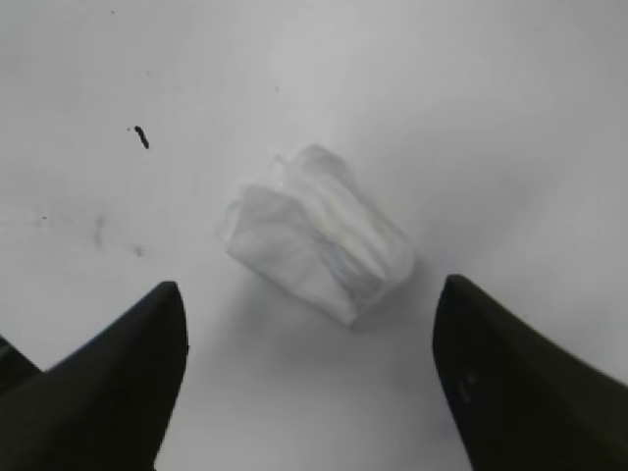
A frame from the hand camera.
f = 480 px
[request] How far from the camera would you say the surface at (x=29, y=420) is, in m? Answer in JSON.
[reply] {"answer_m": 0.066}
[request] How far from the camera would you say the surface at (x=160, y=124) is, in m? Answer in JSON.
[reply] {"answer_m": 0.187}
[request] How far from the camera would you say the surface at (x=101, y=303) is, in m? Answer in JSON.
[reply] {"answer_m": 0.205}
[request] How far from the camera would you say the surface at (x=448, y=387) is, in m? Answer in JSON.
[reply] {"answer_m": 0.112}
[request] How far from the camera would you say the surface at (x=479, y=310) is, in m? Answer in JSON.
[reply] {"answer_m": 0.099}
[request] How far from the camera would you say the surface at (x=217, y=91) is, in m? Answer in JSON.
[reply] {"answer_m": 0.182}
